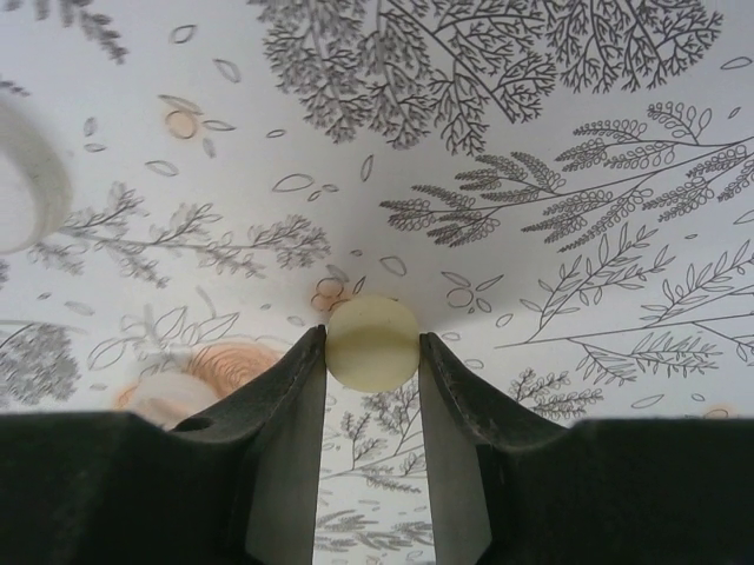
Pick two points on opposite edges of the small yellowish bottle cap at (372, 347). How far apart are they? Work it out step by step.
Actual size ≈ 3.2 cm
Endpoints: (372, 294), (372, 392)
Size in the image = 392 − 294 = 98 px
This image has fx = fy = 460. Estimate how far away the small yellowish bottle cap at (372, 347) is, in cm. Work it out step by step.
Distance from the camera = focal length × actual size ÷ size in the image = 460 × 3.2 ÷ 98 = 15.0 cm
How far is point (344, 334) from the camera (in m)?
0.140
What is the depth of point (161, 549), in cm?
3.4
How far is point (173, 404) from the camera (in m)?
0.176
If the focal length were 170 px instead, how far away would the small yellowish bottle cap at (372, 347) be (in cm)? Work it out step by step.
Distance from the camera = focal length × actual size ÷ size in the image = 170 × 3.2 ÷ 98 = 5.6 cm
